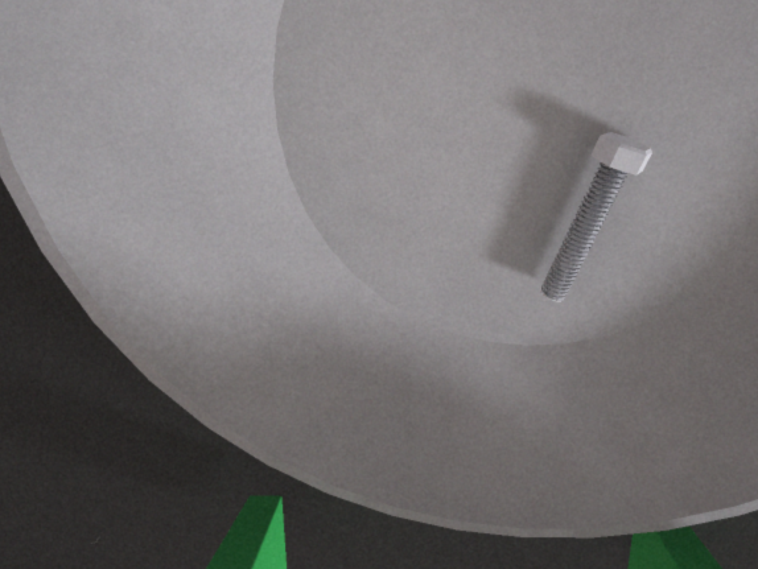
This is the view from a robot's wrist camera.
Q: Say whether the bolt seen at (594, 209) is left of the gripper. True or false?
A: false
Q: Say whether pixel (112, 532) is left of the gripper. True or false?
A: true
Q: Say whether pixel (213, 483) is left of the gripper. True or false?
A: true
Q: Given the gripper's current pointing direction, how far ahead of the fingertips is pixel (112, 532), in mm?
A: 22
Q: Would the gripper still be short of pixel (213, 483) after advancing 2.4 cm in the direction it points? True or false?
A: false
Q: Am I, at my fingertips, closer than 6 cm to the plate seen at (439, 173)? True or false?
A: false
